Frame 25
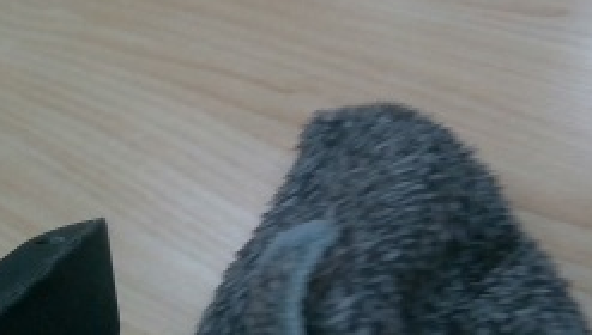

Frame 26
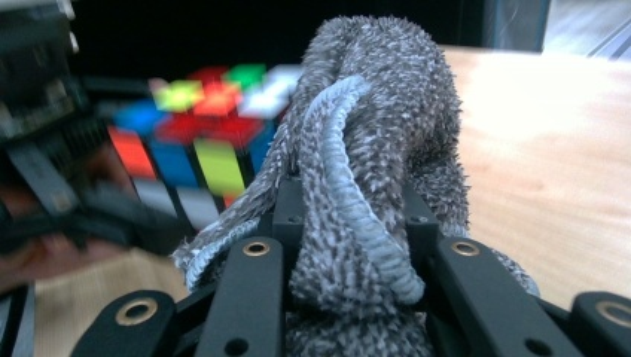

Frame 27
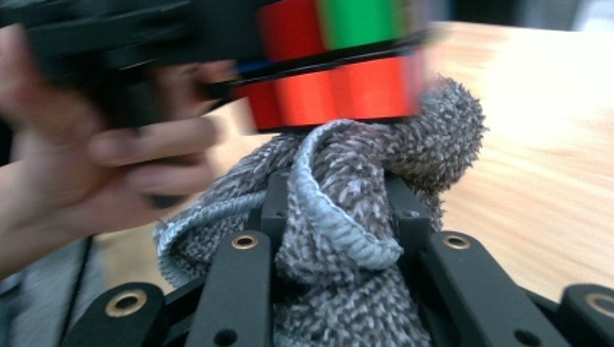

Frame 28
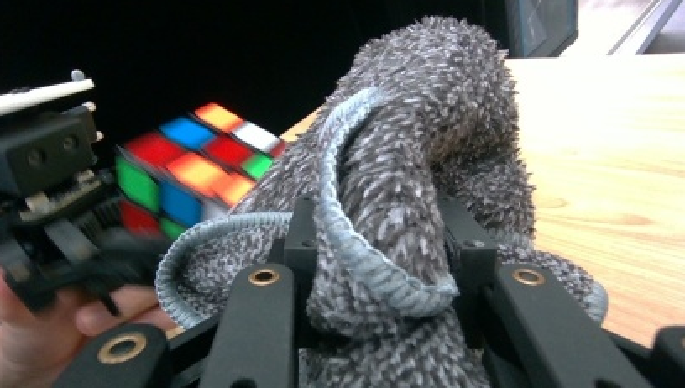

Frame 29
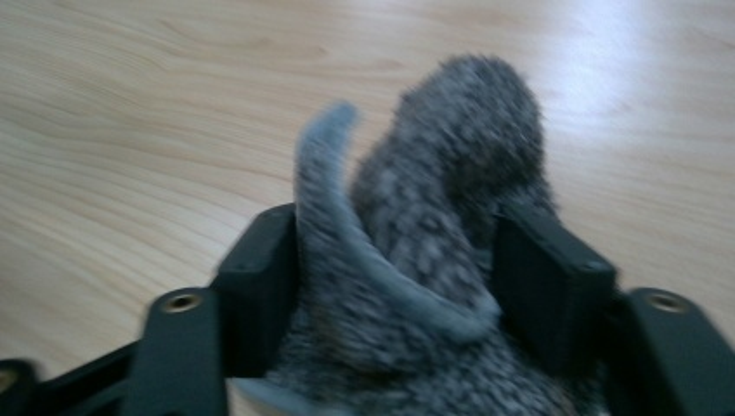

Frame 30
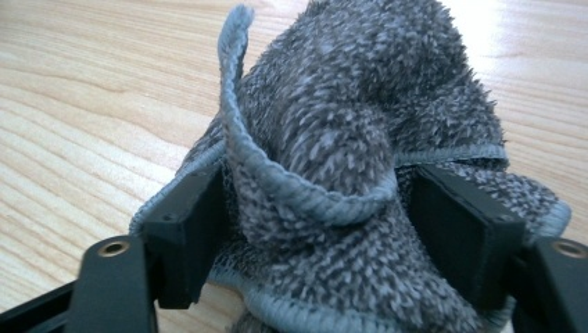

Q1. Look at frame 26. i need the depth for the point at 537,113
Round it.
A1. 31 centimetres

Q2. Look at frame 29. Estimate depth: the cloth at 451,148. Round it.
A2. 10 centimetres

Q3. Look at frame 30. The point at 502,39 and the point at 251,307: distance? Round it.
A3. 19 centimetres

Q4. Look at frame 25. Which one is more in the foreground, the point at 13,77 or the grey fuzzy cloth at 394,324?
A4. The grey fuzzy cloth at 394,324

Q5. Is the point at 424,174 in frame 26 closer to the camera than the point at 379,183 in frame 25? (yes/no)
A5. Yes

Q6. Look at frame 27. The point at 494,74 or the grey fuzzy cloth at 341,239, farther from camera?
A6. The point at 494,74

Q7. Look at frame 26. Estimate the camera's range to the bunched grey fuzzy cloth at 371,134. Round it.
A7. 8 centimetres

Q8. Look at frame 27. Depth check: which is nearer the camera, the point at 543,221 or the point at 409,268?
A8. The point at 409,268

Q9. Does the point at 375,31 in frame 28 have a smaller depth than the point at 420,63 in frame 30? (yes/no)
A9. No

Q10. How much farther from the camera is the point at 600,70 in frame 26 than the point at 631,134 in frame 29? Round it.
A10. 18 centimetres

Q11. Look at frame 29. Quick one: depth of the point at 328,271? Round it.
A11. 9 centimetres

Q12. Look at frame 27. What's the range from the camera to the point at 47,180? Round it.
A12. 16 centimetres

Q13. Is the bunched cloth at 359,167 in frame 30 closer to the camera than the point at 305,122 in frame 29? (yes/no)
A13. Yes

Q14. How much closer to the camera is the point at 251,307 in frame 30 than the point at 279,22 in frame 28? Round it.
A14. 97 centimetres

